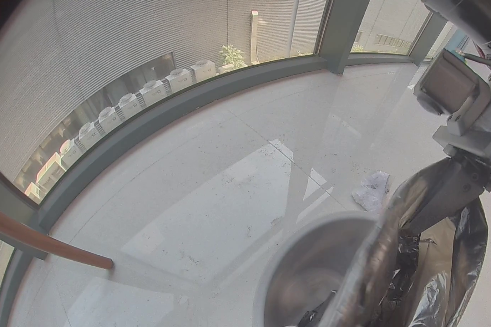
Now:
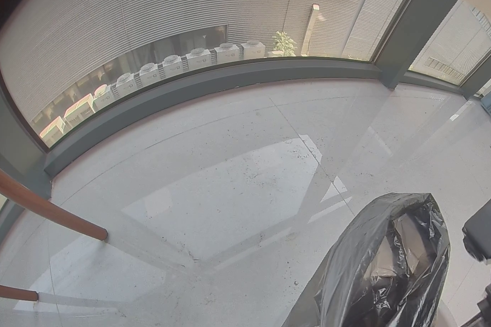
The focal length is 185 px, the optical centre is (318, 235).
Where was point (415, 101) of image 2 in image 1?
[365, 80]
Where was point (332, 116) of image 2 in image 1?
[288, 112]
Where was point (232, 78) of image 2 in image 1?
[191, 101]
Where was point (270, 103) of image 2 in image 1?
[231, 115]
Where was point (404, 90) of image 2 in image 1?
[353, 72]
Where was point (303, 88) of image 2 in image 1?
[257, 94]
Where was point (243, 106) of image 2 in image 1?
[207, 123]
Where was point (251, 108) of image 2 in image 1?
[214, 124]
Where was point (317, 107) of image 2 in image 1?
[274, 108]
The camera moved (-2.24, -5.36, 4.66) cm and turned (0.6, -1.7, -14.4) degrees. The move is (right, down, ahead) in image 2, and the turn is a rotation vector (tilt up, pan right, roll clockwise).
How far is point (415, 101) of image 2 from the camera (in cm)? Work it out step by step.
In image 1: (365, 80)
Lens distortion: too large to triangulate
Depth ~ 82.8 cm
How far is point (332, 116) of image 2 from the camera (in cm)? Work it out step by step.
In image 1: (288, 112)
Lens distortion: too large to triangulate
Depth ~ 56.4 cm
